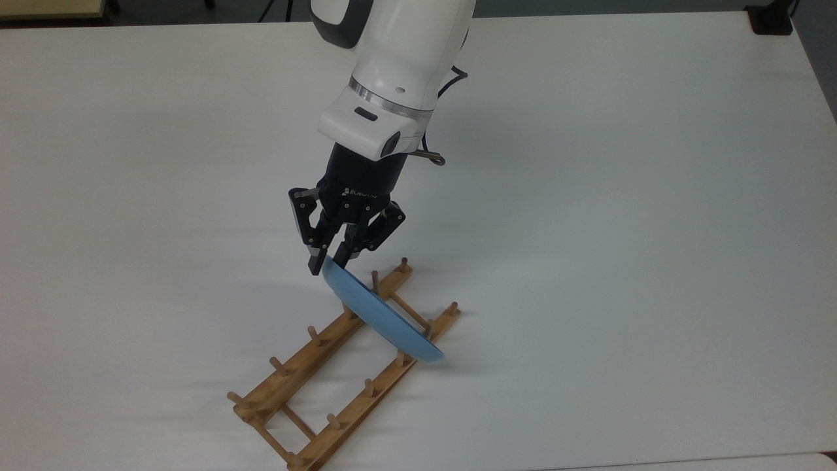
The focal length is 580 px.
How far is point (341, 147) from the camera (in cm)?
58.2
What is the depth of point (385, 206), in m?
0.64
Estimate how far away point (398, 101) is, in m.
0.54
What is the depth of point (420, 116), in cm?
55.5
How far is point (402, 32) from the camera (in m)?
0.51
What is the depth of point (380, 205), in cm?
63.7
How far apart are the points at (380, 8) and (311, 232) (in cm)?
23.7
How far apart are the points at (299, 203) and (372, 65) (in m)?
0.16
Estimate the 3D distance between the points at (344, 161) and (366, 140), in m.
0.08
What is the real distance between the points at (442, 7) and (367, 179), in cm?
17.6
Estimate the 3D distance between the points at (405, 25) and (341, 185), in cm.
17.6
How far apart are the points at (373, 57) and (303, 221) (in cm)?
18.3
